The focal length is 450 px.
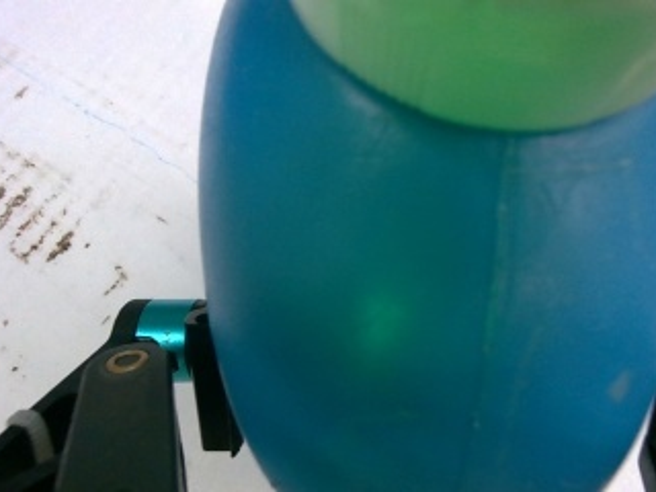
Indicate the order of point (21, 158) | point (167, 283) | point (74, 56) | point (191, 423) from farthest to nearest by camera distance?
point (74, 56) → point (21, 158) → point (167, 283) → point (191, 423)

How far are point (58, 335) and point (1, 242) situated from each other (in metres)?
0.056

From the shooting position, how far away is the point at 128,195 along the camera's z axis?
0.221 meters

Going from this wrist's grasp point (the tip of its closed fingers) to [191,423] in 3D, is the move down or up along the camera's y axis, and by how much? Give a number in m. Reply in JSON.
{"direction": "down", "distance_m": 0.067}

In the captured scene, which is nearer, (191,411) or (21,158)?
(191,411)

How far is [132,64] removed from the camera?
24.7 cm

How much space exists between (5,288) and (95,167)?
0.228 ft

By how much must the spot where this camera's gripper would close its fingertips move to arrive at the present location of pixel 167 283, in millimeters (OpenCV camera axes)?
(-86, 11, 94)

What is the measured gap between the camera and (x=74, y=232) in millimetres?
216

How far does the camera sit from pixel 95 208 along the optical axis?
220mm

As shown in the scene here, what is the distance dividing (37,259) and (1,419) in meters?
0.070

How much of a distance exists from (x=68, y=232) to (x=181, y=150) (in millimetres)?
66

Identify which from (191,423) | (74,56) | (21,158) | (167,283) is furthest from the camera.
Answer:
(74,56)

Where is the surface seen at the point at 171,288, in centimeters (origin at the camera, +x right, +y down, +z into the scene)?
(-7.1, 1.9, 20.6)

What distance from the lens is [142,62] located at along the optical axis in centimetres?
24.7

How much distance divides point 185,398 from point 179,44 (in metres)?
0.190

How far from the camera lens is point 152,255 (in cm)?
21.1

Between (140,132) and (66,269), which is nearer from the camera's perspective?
(66,269)

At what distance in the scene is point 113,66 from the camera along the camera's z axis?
247 millimetres

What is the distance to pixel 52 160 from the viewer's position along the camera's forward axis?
0.228m

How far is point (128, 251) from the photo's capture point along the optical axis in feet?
0.695

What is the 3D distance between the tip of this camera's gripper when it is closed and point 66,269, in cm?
16.5

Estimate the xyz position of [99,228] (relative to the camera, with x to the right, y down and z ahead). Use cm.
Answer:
(-10.9, -0.8, 21.6)

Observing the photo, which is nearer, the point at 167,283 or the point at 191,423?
the point at 191,423

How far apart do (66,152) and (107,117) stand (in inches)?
1.07

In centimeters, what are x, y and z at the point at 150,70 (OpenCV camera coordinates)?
(-9.7, -9.6, 24.6)
